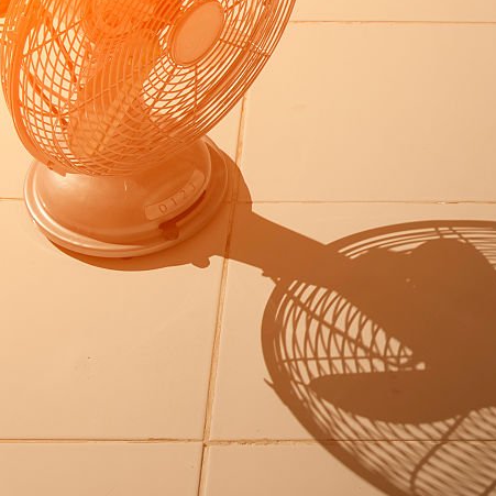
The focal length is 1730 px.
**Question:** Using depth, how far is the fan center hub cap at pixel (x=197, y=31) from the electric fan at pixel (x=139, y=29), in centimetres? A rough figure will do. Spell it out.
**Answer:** Six centimetres.

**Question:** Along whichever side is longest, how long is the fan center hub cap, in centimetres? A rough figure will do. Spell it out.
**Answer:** Six centimetres.

